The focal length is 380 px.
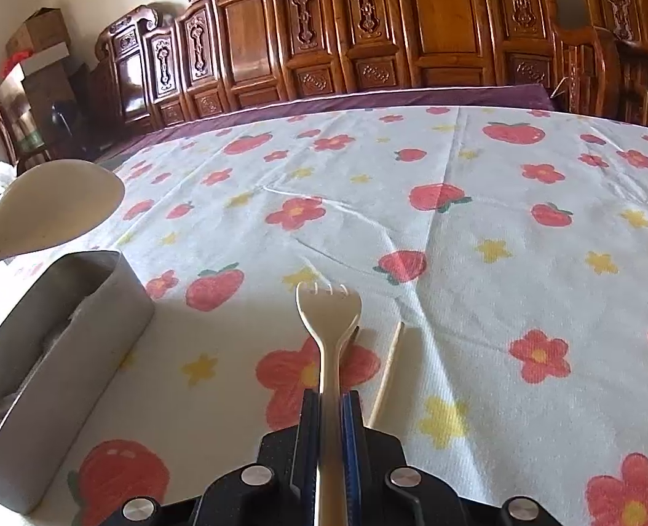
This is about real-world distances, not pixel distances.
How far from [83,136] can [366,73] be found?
1454mm

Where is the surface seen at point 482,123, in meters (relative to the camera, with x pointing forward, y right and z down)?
(0.439, 0.202, -0.186)

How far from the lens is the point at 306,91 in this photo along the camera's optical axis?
4.072 ft

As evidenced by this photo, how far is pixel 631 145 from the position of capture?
0.343 metres

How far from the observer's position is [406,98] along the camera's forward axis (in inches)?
38.36

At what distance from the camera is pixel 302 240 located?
30.6cm

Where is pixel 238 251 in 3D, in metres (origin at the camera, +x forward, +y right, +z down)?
(0.317, -0.072, -0.010)

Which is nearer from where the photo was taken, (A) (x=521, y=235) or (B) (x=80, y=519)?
(B) (x=80, y=519)

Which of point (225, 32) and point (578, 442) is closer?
point (578, 442)

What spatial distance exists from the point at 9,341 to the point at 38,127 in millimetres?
1887

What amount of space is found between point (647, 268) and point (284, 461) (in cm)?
27.0

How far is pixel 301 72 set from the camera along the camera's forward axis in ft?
3.974

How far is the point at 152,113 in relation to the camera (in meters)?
1.558

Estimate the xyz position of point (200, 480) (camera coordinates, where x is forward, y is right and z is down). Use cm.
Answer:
(16.0, -6.3, 10.7)

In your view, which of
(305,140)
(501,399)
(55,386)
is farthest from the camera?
(305,140)

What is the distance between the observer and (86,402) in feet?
0.680

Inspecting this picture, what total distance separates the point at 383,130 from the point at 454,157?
0.132m

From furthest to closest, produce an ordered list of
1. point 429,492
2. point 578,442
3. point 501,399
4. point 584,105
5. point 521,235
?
point 584,105, point 521,235, point 501,399, point 578,442, point 429,492

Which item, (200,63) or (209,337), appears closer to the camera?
(209,337)

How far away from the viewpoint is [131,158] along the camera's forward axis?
0.752 metres

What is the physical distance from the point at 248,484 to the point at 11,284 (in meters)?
0.593

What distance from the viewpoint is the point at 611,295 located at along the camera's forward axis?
0.189 m

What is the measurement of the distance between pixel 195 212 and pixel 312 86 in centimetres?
99.8
